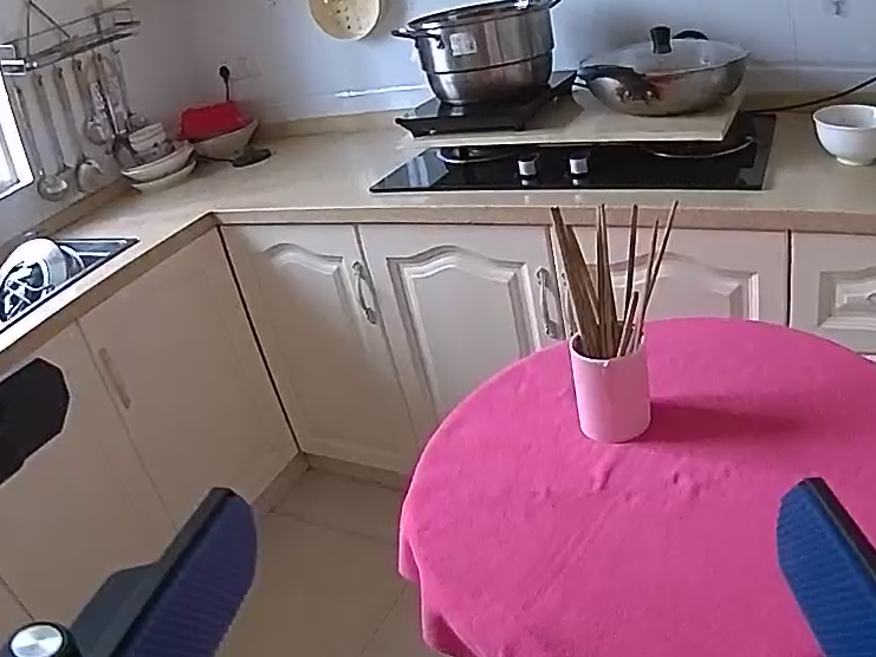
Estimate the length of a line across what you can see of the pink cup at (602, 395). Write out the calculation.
Actual size ≈ 7.8 cm
Endpoints: (575, 398), (649, 392)
Size in the image = √((649 − 575)² + (398 − 392)²) = 74 px
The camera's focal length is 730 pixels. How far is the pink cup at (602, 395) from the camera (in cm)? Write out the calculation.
Distance from the camera = focal length × actual size / size in the image = 730 × 7.8 / 74 = 76.9 cm
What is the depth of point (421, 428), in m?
1.621
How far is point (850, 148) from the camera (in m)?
1.134
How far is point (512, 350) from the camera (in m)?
1.404
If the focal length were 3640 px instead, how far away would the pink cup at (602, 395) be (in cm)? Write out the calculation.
Distance from the camera = focal length × actual size / size in the image = 3640 × 7.8 / 74 = 383.7 cm
